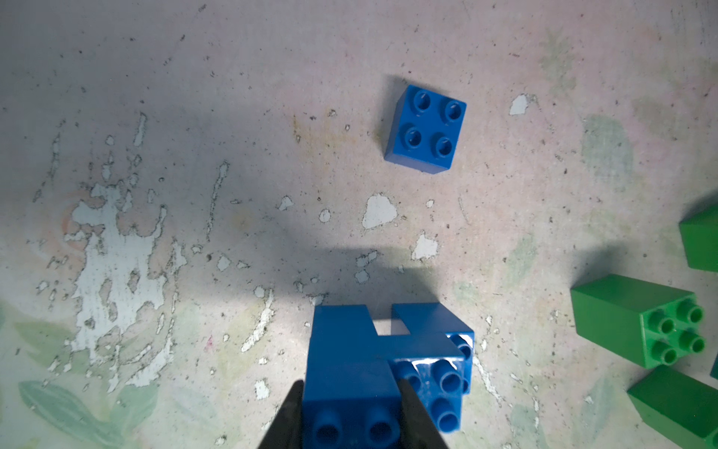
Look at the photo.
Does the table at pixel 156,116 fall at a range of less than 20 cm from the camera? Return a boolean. True
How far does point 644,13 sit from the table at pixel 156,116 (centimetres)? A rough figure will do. 25
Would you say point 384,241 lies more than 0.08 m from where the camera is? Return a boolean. True
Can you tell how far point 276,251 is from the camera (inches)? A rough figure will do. 5
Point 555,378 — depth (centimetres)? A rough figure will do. 16
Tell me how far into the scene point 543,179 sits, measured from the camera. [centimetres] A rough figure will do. 14
